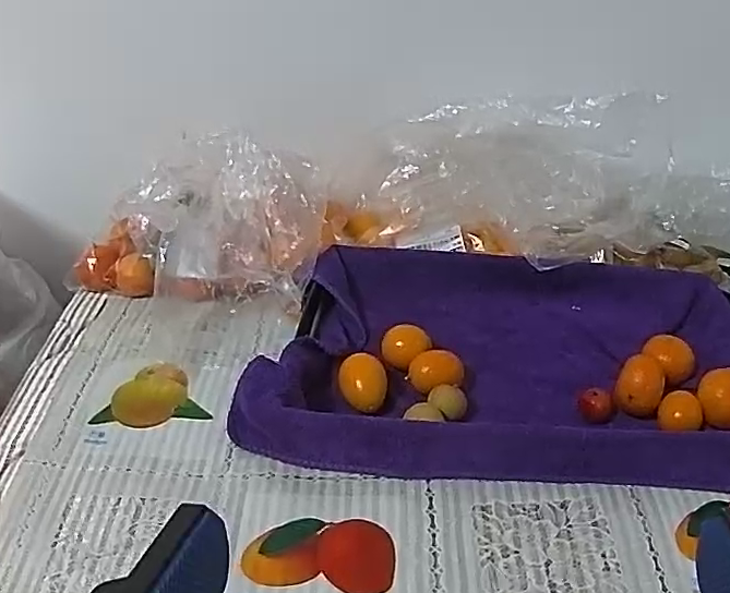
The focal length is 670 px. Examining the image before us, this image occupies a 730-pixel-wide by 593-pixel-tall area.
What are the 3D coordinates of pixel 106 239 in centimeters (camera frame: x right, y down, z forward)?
(-23.7, -5.3, 57.9)

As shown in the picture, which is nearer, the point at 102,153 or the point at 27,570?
the point at 27,570

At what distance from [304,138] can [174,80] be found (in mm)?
143

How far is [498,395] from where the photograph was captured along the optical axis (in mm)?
449

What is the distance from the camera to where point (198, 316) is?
536 mm

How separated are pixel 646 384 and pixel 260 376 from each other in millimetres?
248

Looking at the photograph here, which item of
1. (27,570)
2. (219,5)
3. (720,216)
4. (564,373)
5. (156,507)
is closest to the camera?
(27,570)

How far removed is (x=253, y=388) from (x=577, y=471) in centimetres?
20.1

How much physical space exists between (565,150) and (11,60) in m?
0.564

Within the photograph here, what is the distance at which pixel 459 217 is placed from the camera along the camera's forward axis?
0.574m

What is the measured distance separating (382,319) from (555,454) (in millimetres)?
194

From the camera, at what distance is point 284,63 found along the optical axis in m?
0.600

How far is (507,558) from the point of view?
33.9 cm

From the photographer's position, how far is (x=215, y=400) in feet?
1.485

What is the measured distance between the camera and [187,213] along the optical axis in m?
0.544

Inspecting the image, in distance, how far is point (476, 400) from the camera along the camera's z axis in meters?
0.444

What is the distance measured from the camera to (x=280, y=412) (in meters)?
0.390

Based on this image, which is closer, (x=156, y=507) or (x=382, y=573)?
(x=382, y=573)

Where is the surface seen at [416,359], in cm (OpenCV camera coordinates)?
(3.4, 4.2, 44.4)

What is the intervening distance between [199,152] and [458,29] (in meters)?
0.255

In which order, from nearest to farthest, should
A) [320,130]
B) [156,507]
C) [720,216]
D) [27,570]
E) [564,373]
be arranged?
[27,570]
[156,507]
[564,373]
[720,216]
[320,130]

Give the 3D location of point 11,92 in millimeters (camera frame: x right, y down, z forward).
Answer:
(-380, -216, 619)
